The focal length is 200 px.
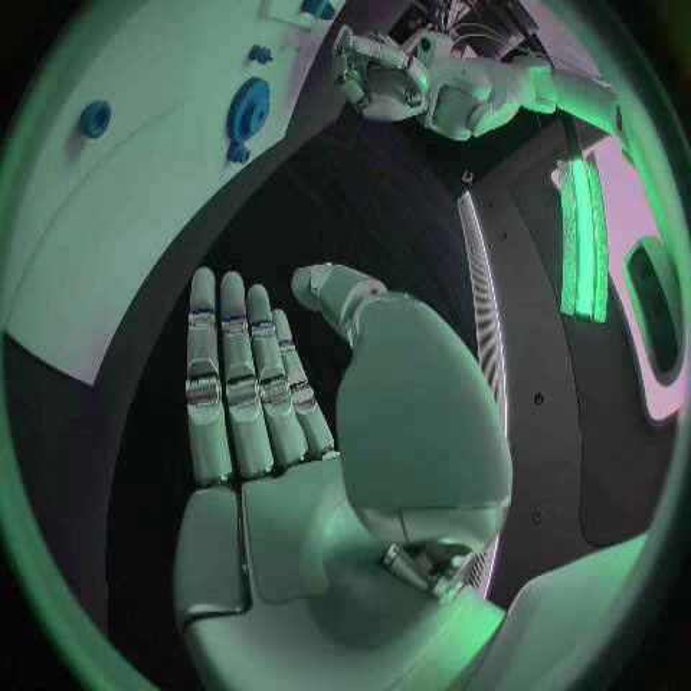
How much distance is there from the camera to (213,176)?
15.3cm

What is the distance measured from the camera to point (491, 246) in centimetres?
164.8

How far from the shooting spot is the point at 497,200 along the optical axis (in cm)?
162.6

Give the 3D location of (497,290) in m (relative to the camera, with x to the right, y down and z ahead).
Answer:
(1.514, -0.421, 1.497)

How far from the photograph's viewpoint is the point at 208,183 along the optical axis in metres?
0.15

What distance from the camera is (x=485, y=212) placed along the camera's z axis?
1782mm

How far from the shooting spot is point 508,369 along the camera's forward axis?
121.7cm

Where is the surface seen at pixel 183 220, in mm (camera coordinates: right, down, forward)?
(-159, -100, 143)

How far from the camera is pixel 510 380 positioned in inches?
46.47

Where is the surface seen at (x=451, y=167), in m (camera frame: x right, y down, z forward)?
(1.511, -1.937, 1.989)

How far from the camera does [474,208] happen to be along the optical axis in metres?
1.98

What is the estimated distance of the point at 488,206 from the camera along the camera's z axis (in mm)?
1751
